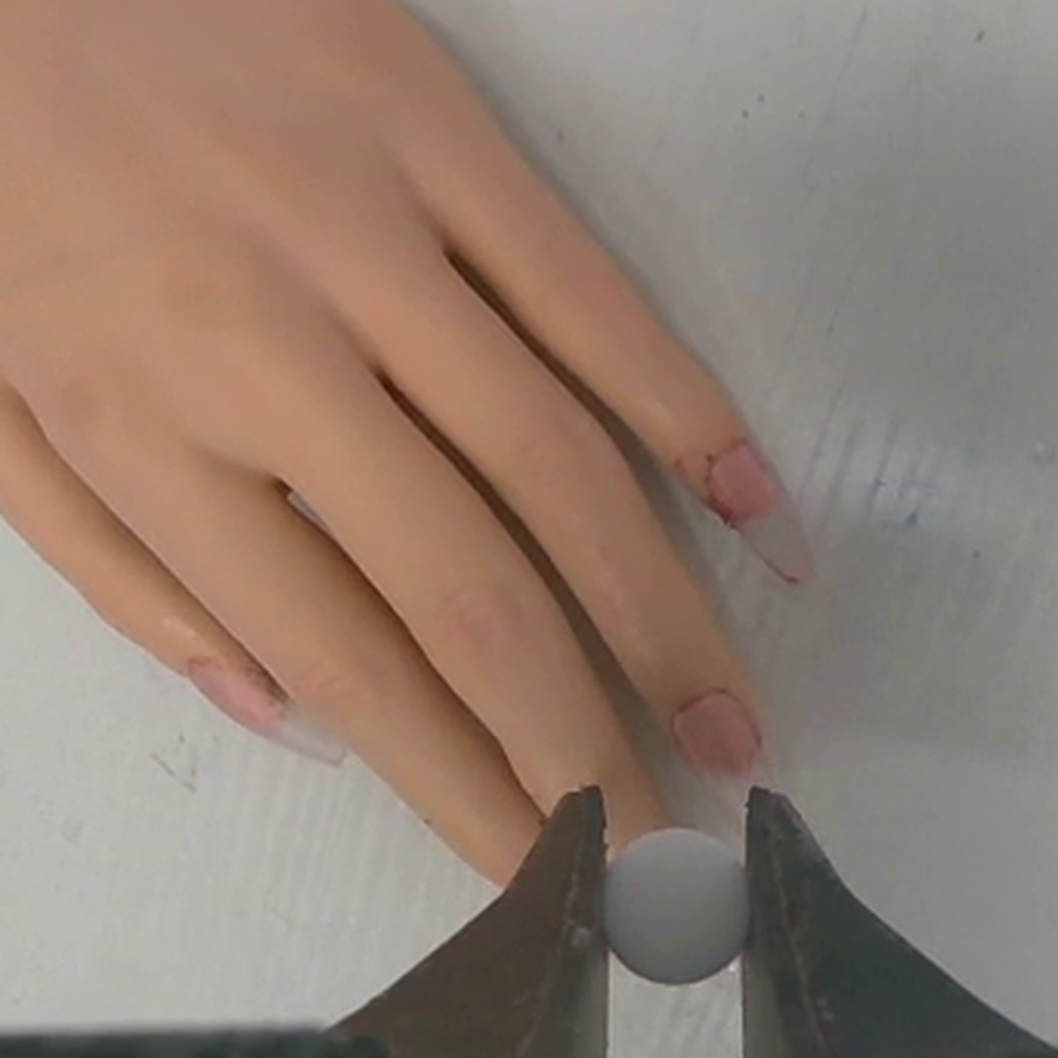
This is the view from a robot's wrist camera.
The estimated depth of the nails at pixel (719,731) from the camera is 15.8 centimetres.
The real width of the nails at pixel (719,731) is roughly 1.0 centimetres.
